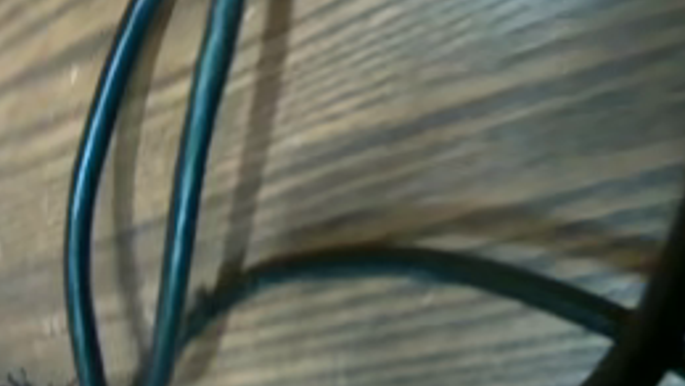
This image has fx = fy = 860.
The surface at (260, 374) and the surface at (514, 67): distance? Measure in millimeters. 77 millimetres
The surface at (186, 93) and the surface at (59, 67): distance? Measure in millimeters. 29 millimetres
The surface at (339, 300) and the surface at (99, 376): distance? Measure in millimeters. 53 millimetres
How far off is the surface at (514, 67) from whoever took this picture? Measure in millimeters. 120 millimetres
camera to the surface at (339, 300) distance pls
Measure in millimeters. 148 millimetres
The surface at (99, 376) is how far from the camera? Measure in millimeters. 169 millimetres
Estimate the camera's range to the surface at (59, 67). Measure in millimeters. 160 millimetres
